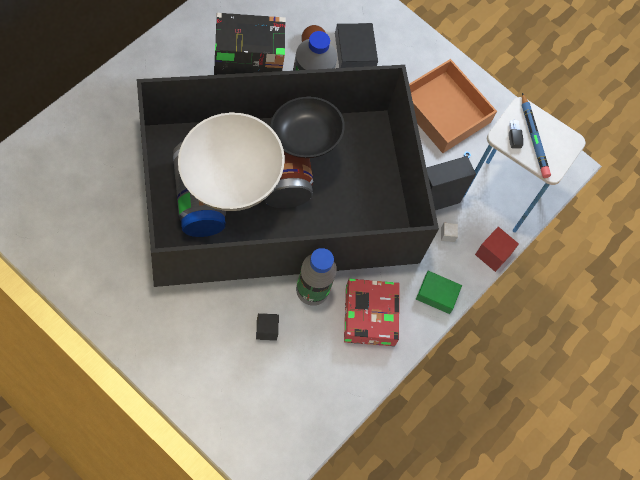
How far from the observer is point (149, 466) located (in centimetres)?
108.7

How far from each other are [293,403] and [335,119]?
39.9 centimetres

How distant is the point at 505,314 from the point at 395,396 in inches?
12.23

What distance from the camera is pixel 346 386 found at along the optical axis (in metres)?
1.380

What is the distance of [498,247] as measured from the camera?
1.449 m

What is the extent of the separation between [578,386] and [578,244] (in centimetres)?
33.1

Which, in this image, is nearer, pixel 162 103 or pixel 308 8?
pixel 162 103

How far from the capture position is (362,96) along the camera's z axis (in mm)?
1513

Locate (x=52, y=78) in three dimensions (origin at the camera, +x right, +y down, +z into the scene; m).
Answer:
(-0.442, -0.267, 1.682)

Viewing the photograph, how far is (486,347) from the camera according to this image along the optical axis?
7.081 ft

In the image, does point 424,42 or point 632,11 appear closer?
point 424,42

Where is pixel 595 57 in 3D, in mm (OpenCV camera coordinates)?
(677, -448, 2502)

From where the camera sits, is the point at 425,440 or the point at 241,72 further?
the point at 425,440

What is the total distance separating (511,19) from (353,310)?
1365mm

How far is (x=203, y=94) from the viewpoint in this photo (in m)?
1.446

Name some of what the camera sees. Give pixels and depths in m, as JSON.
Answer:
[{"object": "box", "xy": [356, 45], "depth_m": 1.575}, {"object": "bowl", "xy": [308, 127], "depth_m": 1.440}]

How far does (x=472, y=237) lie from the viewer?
149.5 centimetres

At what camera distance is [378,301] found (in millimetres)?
1402
